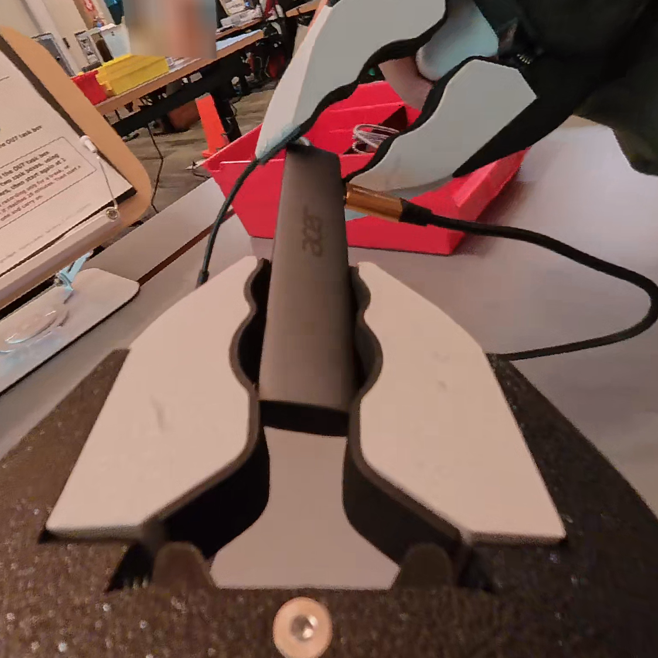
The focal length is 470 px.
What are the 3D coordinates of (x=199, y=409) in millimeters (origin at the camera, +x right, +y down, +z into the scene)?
(-22, 13, 79)

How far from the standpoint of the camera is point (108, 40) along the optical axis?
7.004ft

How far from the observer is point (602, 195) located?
0.428 m

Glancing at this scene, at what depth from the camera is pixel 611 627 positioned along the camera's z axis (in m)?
0.056

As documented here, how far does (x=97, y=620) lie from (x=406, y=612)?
3.3 centimetres

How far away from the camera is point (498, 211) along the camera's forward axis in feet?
1.508

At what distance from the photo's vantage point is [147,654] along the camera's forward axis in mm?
48

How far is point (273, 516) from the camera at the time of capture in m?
0.274

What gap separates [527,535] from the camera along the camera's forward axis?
0.065 meters

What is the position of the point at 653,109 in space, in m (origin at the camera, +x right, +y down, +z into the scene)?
(0.139, -0.095, 0.207)

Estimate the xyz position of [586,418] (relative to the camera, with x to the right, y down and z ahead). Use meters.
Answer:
(0.140, 0.048, 0.269)

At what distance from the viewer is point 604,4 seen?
16.4 cm

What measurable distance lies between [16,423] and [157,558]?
439 millimetres

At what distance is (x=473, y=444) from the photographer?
3.00 inches
